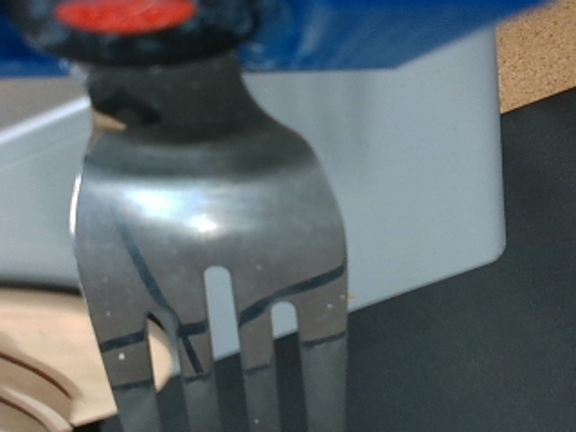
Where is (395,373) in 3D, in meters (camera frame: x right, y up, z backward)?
(0.078, -0.127, -0.439)

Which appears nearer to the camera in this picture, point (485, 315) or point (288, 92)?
point (288, 92)

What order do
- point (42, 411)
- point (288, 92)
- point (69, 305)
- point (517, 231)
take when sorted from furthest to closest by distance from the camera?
point (517, 231) > point (42, 411) > point (69, 305) > point (288, 92)

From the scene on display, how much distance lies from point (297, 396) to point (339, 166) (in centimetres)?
27.7

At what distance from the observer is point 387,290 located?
0.301 metres

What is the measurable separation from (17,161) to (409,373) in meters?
0.340

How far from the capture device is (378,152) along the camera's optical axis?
0.221 meters

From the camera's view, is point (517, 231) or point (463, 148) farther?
point (517, 231)

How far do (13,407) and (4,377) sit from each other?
1.6 cm

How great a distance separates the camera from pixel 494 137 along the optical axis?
234 millimetres

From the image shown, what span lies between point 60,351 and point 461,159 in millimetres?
194

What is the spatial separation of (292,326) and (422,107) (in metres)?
0.152

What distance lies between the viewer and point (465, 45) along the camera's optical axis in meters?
0.194

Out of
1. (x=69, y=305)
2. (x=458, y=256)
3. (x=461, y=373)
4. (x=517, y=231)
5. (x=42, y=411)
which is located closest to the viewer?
(x=69, y=305)

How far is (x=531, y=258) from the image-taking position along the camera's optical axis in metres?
0.464

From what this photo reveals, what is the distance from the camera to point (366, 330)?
46.7 centimetres

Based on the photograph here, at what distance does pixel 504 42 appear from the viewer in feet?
1.653

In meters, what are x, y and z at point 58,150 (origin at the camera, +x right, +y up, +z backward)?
(-0.081, 0.022, -0.189)

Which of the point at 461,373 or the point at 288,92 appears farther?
the point at 461,373

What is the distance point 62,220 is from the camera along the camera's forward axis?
21.2 centimetres

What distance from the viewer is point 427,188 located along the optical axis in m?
0.244

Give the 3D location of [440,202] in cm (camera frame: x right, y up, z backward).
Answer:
(6.6, 0.5, -25.4)
